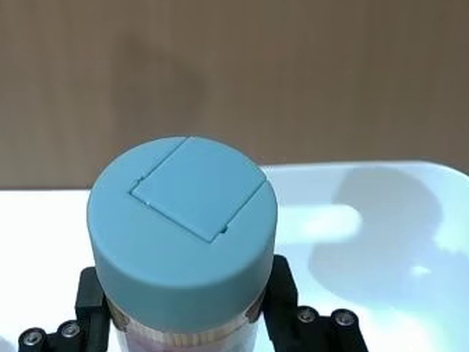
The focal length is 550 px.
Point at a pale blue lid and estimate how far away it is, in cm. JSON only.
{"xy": [182, 208], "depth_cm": 13.2}
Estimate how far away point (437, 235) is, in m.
0.337
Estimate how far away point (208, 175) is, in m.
0.139
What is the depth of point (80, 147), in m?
0.476
